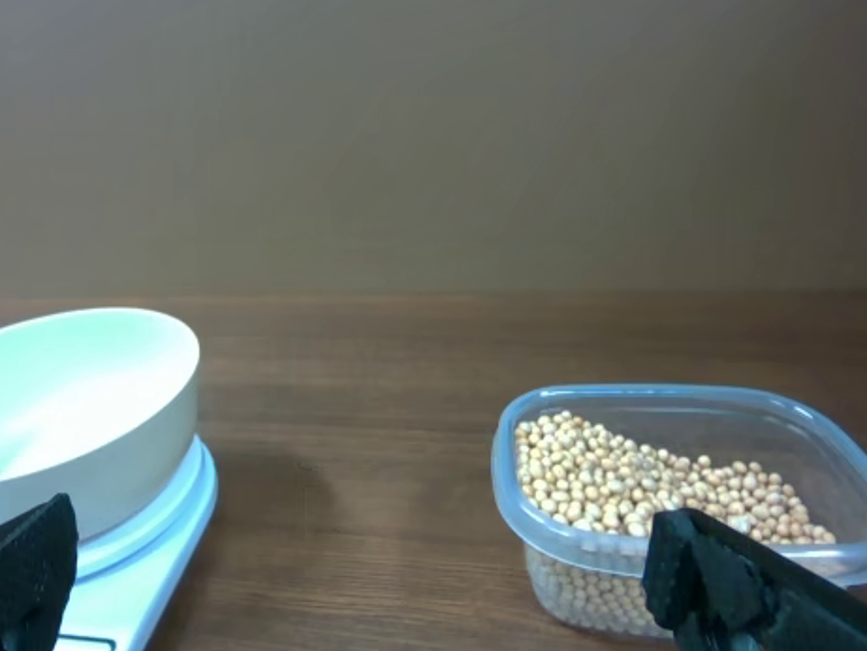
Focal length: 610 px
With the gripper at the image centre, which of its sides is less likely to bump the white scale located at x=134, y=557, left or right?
Right

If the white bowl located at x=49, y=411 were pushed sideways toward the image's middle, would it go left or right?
Right

